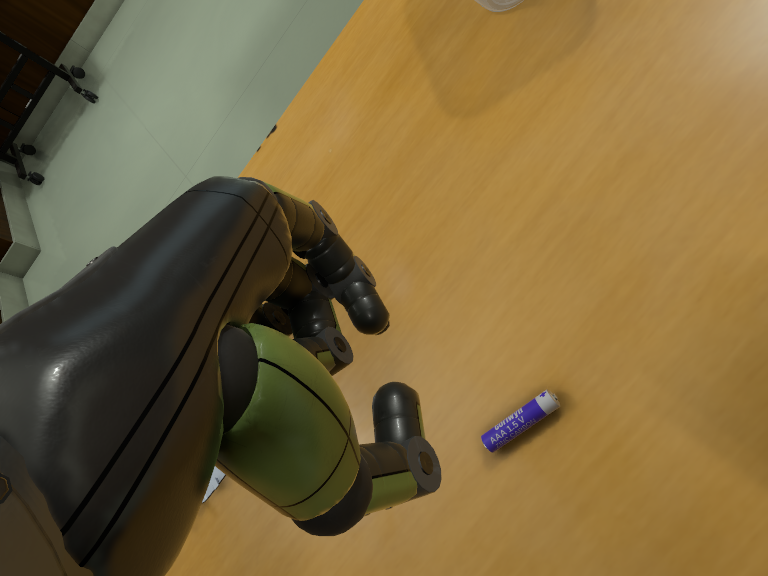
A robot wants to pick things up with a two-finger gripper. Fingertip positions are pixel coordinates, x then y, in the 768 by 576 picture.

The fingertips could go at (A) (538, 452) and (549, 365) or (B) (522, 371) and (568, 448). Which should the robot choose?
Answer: B

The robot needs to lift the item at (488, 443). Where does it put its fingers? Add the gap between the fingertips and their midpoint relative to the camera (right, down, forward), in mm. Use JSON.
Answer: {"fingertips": [[506, 395], [541, 451]], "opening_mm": 33, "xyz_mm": [72, 69, 263]}

